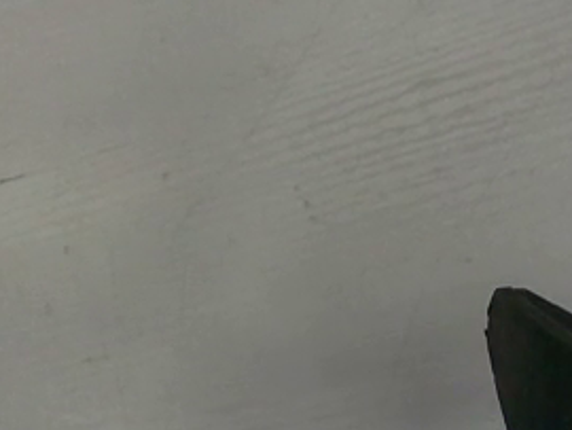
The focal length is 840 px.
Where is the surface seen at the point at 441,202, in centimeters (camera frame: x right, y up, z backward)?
(4.3, 0.4, -23.3)

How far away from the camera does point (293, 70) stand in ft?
0.790

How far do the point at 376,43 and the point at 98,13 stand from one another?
3.37 inches

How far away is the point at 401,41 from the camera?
235mm

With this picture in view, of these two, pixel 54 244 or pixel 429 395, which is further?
pixel 54 244

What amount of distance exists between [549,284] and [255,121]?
0.306 feet

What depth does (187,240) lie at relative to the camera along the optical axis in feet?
0.809

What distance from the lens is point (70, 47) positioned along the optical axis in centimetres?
25.4

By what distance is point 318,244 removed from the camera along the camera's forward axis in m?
0.239

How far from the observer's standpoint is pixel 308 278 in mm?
240

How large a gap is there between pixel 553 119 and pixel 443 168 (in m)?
0.032

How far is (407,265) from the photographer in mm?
235

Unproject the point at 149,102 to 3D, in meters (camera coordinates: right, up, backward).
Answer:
(-0.041, 0.034, -0.249)

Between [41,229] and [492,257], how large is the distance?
0.135 m

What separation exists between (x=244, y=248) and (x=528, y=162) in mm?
83

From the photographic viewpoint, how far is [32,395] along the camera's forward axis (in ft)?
0.840

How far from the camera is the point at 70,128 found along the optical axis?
254 millimetres

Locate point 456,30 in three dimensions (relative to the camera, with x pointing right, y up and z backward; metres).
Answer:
(0.047, 0.051, -0.232)
